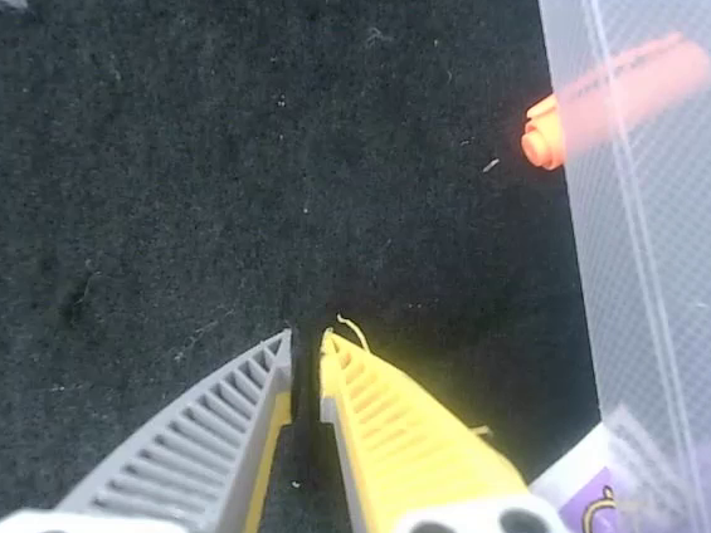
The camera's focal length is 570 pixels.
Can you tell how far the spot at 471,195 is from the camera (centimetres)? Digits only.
13.4

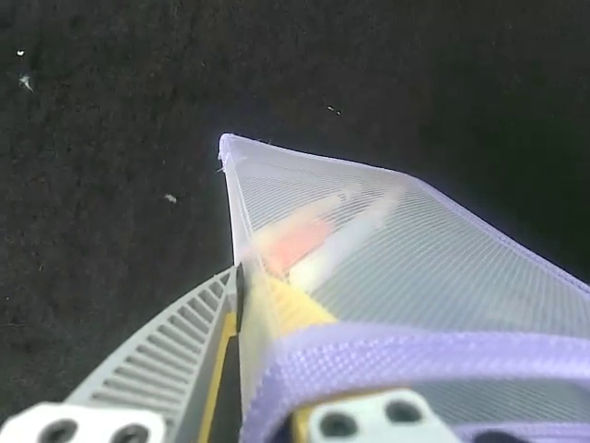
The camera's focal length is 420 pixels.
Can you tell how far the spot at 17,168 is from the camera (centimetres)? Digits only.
26.2

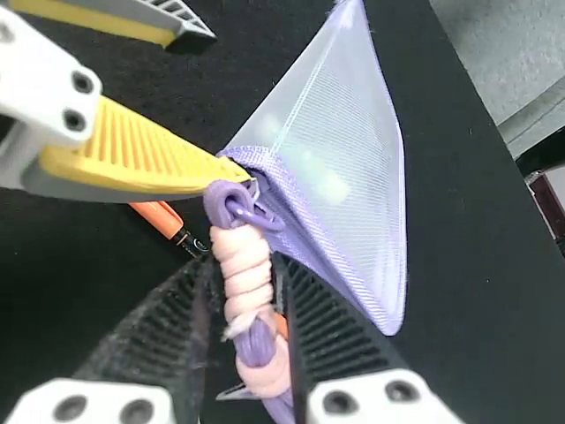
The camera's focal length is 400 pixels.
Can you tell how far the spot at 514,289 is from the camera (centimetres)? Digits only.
35.6

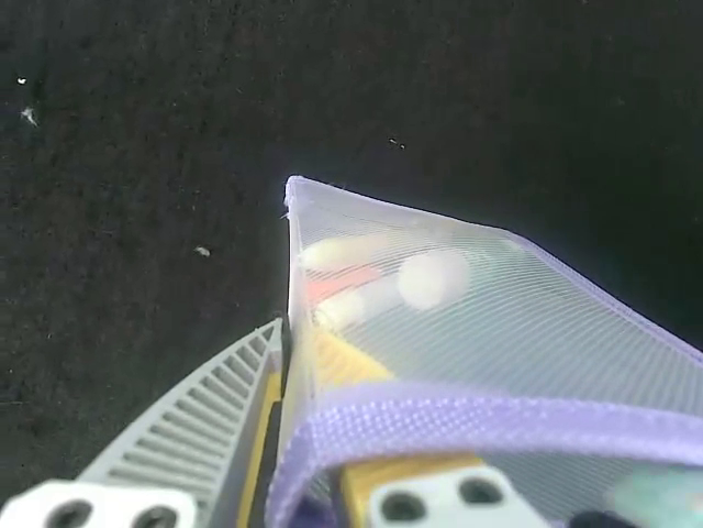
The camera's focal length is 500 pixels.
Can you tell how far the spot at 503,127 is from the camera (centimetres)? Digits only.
27.3

